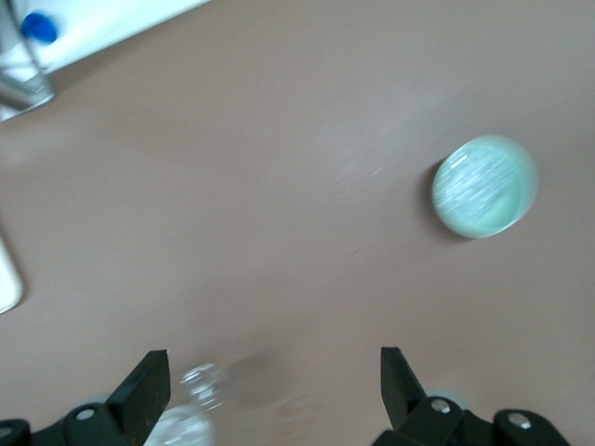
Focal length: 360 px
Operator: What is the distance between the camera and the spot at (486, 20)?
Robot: about 55.8 centimetres
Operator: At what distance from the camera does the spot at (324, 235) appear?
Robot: about 56.4 centimetres
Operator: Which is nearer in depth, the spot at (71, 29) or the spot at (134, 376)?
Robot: the spot at (134, 376)
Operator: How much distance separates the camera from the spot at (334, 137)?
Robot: about 55.9 centimetres
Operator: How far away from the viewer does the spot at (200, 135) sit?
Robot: about 55.5 centimetres
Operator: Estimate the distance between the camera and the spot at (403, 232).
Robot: about 56.6 centimetres
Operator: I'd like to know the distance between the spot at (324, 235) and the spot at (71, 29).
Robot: about 49.5 centimetres
